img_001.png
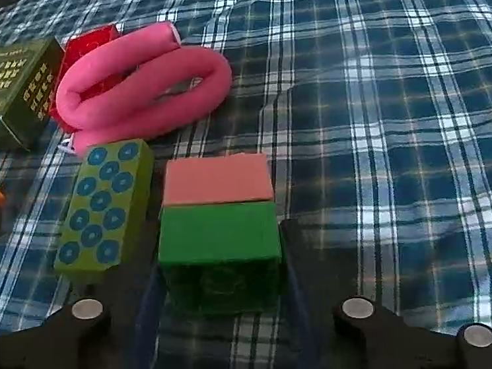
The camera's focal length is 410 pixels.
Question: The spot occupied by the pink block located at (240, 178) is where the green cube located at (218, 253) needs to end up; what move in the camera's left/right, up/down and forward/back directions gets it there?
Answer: Right: 0.6 cm / up: 1.7 cm / forward: 1.9 cm

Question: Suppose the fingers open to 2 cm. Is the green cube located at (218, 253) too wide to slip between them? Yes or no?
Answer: Yes

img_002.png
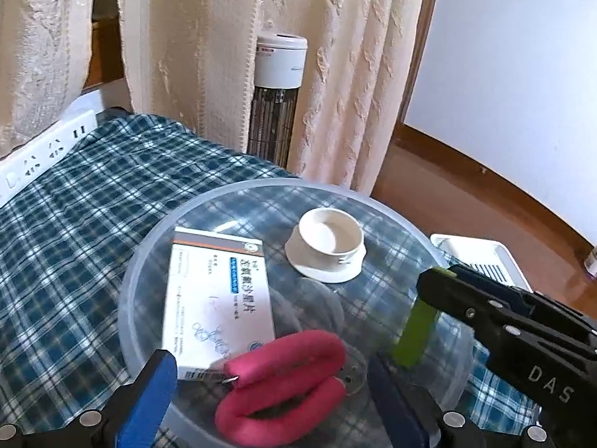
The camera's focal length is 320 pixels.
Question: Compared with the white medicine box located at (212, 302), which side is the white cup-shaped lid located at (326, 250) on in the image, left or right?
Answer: Right

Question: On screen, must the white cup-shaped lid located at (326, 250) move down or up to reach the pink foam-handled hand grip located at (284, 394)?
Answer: Down

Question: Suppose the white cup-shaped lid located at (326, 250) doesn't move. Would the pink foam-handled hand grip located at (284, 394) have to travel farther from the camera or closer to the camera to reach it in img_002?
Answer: Farther

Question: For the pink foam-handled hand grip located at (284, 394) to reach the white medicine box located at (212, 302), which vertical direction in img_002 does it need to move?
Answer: Up

